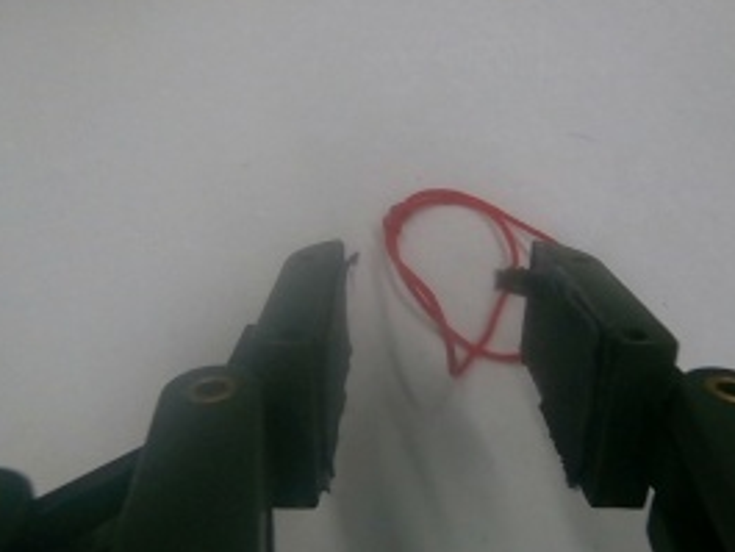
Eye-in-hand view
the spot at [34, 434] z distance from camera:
11.6 centimetres
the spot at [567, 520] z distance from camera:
11.5 centimetres
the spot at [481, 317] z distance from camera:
13.8 centimetres
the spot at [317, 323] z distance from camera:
8.0 centimetres
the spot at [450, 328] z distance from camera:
13.6 centimetres
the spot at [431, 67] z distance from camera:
18.5 centimetres
